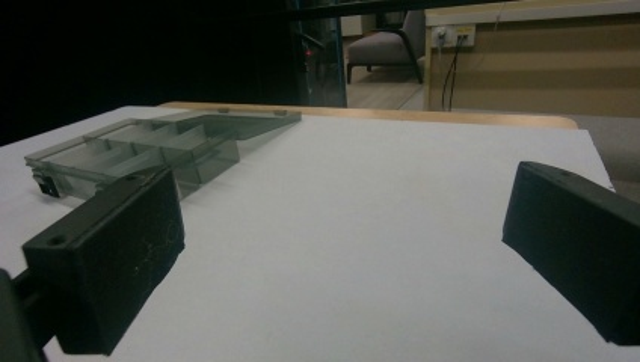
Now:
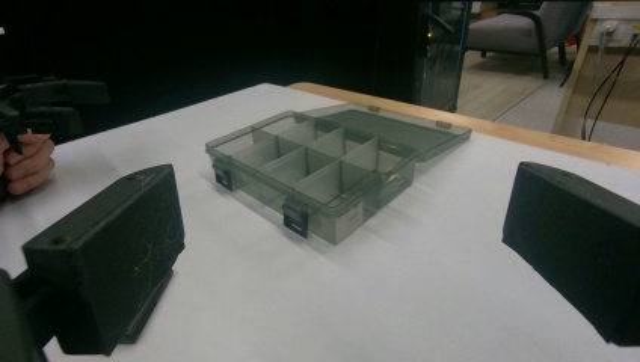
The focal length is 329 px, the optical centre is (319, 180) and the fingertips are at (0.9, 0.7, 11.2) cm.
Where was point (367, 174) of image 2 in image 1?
[183, 153]
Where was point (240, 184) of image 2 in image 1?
[68, 190]
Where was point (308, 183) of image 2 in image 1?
[124, 168]
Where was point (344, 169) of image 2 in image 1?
[166, 155]
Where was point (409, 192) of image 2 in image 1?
[236, 167]
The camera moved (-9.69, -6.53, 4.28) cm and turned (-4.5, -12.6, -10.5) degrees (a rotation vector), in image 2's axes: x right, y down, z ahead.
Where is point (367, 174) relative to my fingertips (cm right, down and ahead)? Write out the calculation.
Match in image 1: (183, 153)
Lens distortion: small
Without the rotation = (183, 153) rotated by (4.5, 12.6, 10.5) degrees = (269, 112)
Shift in x = 269 - 367 = -98 px
Pixels from centre = 269 - 319 = -50 px
Depth = (focal length * move right - pixels from centre * move ahead) / shift = (329 * (-9.69) - (-50) * 4.28) / (-98) = (-3188.01 - (-214)) / (-98) = -2974.01 / (-98) = 30.3 cm
Right of the camera = (x - centre x) * depth / focal length = (367 - 319) * 30.3 / 329 = 4.4 cm
Down from the camera = (y - centre y) * depth / focal length = (174 - 180) * 30.3 / 329 = -0.6 cm
From the fingertips = (right, down, depth) - fingertips = (4.4, -0.6, 30.3) - (0.9, 0.7, 11.2) = (3.5, -1.3, 19.1) cm
Between the fingers? no
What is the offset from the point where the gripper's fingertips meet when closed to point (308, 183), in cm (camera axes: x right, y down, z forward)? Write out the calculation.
Match in image 1: (124, 168)
Lens distortion: small
Without the rotation = (124, 168) rotated by (4.5, 12.6, 10.5) degrees = (217, 118)
Shift in x = 217 - 308 = -91 px
Pixels from centre = 217 - 319 = -102 px
Depth = (focal length * move right - pixels from centre * move ahead) / shift = (329 * (-9.69) - (-102) * 4.28) / (-91) = (-3188.01 - (-436.56)) / (-91) = -2751.45 / (-91) = 30.2 cm
Right of the camera = (x - centre x) * depth / focal length = (308 - 319) * 30.2 / 329 = -1.0 cm
Down from the camera = (y - centre y) * depth / focal length = (183 - 180) * 30.2 / 329 = 0.3 cm
From the fingertips = (right, down, depth) - fingertips = (-1.0, 0.3, 30.2) - (0.9, 0.7, 11.2) = (-1.9, -0.4, 19.0) cm
Between the fingers? no
